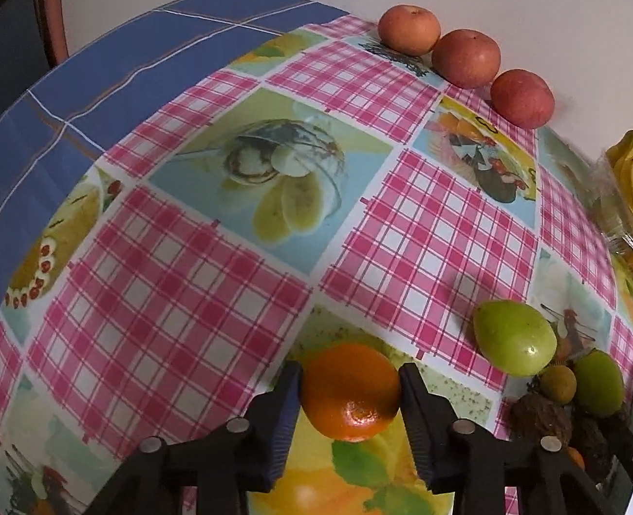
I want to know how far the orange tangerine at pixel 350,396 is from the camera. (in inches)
Roughly 3.8 in.
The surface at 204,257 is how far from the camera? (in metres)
The depth is 0.141 m.
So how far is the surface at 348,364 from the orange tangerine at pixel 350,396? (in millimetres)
~12 mm
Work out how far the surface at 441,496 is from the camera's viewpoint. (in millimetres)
Its depth is about 104 mm.
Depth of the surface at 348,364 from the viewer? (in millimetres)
Depth: 103 mm.
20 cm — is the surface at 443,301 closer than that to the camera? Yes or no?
yes
